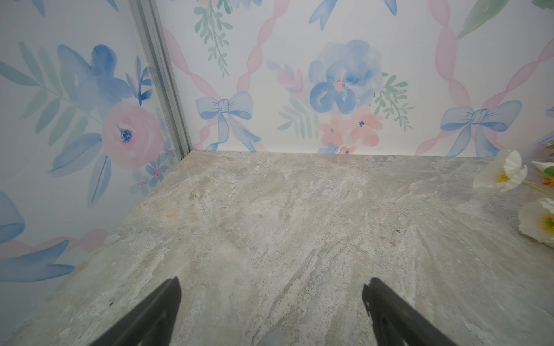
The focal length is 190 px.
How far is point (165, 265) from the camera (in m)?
0.24
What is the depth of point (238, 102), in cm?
46.5
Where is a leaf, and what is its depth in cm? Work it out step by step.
Pixel: (62, 125)
Endpoints: (50, 145), (73, 106)
Span in the image = sqrt((73 - 50)**2 + (145 - 106)**2) = 45 px
Physical span ~ 5.9 cm
Depth = focal length * physical span / span in the image = 190 * 5.9 / 45 = 24.9 cm
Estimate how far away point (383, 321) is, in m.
0.08
